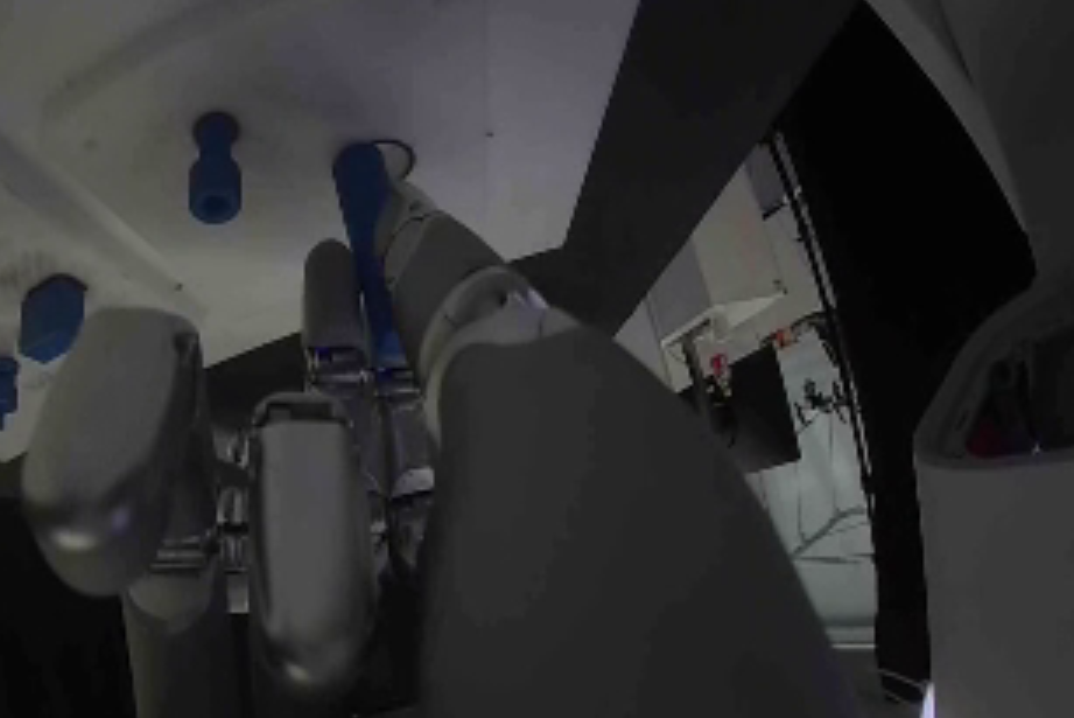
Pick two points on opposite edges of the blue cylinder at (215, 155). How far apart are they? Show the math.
Actual size: about 2.3 cm
Edge pixels: (215, 113), (215, 222)
Size in pixels = 222 - 113 = 109 px
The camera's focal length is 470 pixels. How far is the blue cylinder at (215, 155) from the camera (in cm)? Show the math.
Distance = focal length * actual size / size in pixels = 470 * 2.3 / 109 = 9.9 cm
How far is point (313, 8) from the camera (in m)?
0.083
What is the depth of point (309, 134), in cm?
11.5
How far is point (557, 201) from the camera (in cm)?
20.5
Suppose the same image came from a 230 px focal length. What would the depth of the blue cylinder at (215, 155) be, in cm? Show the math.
Distance = focal length * actual size / size in pixels = 230 * 2.3 / 109 = 4.9 cm
